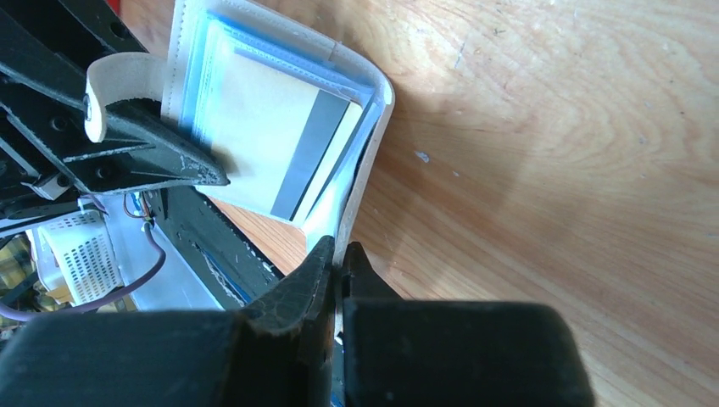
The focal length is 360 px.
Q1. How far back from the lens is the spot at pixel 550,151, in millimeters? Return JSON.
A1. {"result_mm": 110}

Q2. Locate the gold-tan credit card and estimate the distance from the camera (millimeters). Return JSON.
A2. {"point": [270, 144], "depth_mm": 164}

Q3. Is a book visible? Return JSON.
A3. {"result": false}

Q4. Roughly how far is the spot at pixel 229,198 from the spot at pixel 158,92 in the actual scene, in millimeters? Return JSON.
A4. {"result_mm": 59}

